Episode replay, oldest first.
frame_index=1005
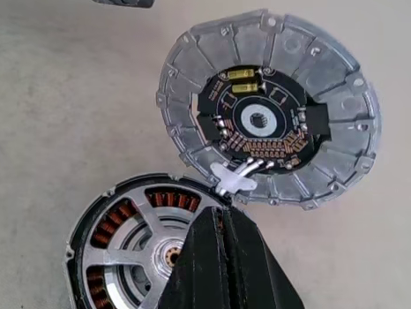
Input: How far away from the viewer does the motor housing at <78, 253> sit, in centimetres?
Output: roughly 12.3 centimeters
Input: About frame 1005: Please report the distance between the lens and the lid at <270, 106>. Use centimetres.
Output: roughly 12.4 centimeters
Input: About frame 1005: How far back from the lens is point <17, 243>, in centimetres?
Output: roughly 14.4 centimeters
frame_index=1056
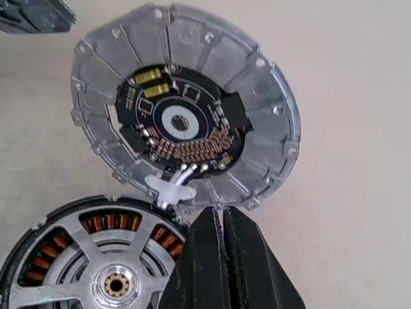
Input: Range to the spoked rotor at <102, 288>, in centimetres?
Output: roughly 12.1 centimeters
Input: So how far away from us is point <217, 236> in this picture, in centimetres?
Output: roughly 8.1 centimeters
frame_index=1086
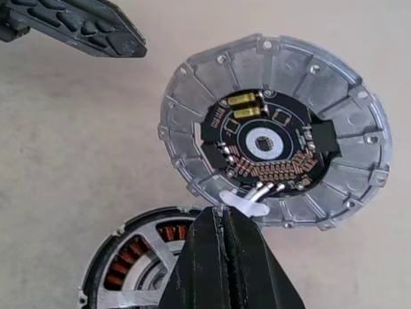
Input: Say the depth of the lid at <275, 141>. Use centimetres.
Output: roughly 12.3 centimeters
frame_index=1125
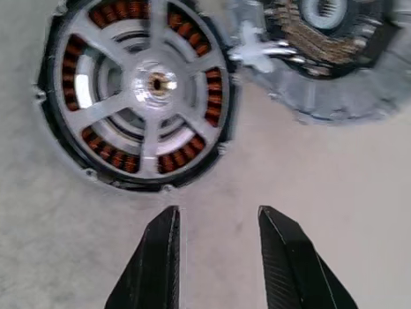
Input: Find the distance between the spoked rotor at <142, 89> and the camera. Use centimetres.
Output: roughly 13.6 centimeters
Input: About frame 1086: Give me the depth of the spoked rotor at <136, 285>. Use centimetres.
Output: roughly 12.8 centimeters
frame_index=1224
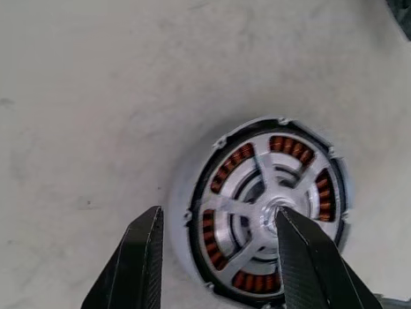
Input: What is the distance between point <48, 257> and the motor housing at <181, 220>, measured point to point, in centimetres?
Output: roughly 6.5 centimeters
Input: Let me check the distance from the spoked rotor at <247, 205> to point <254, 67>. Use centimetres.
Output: roughly 8.6 centimeters
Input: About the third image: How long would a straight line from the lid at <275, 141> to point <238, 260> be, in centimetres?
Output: roughly 5.9 centimeters
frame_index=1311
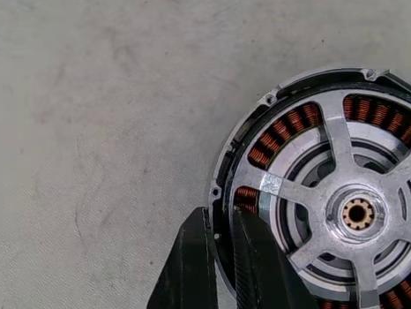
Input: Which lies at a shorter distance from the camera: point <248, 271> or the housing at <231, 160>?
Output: point <248, 271>
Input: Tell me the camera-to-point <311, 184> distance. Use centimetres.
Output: roughly 10.9 centimeters
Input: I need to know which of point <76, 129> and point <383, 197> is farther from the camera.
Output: point <76, 129>
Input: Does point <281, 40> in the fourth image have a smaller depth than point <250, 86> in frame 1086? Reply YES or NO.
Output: NO
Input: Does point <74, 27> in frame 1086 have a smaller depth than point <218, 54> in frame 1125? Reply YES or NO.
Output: NO
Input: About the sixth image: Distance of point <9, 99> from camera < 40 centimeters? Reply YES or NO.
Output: YES
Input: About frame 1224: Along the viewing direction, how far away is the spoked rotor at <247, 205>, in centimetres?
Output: roughly 16.7 centimeters
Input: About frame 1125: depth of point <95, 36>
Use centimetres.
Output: roughly 13.0 centimeters
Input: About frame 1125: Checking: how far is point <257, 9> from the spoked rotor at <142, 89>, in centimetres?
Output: roughly 5.2 centimeters
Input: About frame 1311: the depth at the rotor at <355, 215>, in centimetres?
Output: roughly 10.2 centimeters
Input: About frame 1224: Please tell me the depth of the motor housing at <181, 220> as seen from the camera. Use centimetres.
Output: roughly 16.1 centimeters
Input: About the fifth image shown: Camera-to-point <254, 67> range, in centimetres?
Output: roughly 20.8 centimeters
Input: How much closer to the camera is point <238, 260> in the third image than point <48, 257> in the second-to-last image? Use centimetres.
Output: 8.1 centimeters
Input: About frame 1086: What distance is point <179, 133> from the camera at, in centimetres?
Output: roughly 13.4 centimeters
